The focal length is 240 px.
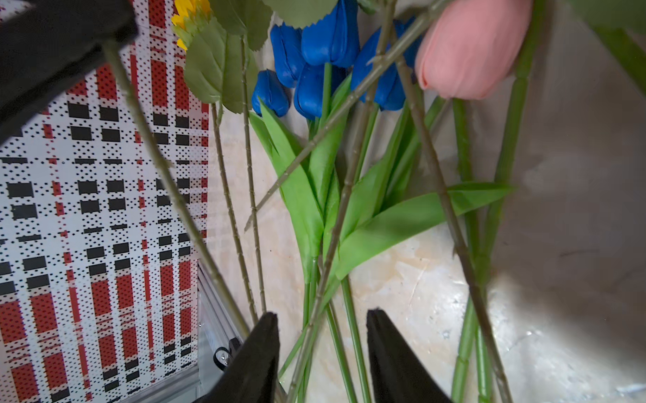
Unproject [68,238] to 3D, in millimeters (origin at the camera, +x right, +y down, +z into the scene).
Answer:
(-418, 57, 385)

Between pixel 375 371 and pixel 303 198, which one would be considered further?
pixel 303 198

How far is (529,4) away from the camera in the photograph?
0.077 metres

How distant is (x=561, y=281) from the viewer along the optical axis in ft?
0.315

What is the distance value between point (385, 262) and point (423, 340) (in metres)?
0.046

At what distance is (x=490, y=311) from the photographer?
115 mm

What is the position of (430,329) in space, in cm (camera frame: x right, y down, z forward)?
(6.2, 6.8, 13.8)

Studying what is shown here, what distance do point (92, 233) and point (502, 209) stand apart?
22.15 inches

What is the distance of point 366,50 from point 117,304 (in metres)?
0.599

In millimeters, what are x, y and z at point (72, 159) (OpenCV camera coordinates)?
(-388, -60, 358)

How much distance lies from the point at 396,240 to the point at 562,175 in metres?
0.070

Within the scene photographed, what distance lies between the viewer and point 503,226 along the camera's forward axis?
0.355 feet

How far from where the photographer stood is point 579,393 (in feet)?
0.313

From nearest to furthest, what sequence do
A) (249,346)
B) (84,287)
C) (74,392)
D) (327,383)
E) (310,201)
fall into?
(249,346), (310,201), (327,383), (84,287), (74,392)

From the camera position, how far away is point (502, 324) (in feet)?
0.370

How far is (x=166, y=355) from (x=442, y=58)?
0.732m

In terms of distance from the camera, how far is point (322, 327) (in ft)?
0.699

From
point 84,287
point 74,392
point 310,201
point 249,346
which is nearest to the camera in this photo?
point 249,346

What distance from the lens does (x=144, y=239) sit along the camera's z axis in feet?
1.492

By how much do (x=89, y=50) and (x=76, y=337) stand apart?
590mm

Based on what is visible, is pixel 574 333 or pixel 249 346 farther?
pixel 574 333

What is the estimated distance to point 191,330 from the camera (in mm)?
578

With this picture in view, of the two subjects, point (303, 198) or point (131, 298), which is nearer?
point (303, 198)
